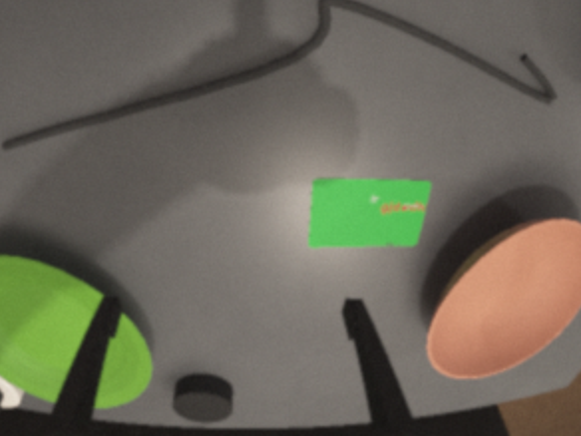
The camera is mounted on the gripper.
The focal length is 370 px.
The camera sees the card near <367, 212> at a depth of 25.8 cm.
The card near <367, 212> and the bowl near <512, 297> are 19.6 cm apart.
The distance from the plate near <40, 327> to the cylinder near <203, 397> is 17.3 cm.
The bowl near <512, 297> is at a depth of 32.0 cm.
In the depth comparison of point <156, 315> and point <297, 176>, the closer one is point <297, 176>.
